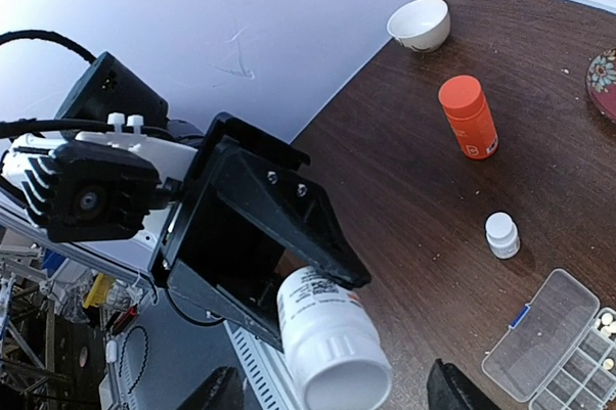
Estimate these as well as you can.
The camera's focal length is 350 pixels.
Would advancing the gripper 10 cm along its pointing direction carry the fingertips beyond the point level with the small white bottle at pixel x=502, y=237?
a: Yes b: No
b
From the camera's perspective, does the small white bottle at pixel x=502, y=237 sit right or left of the hand?
a: left b: right
b
Which is it in the photo: is the hinged lid up or down from the orange bottle at pixel x=462, y=98?
a: down b: up
a
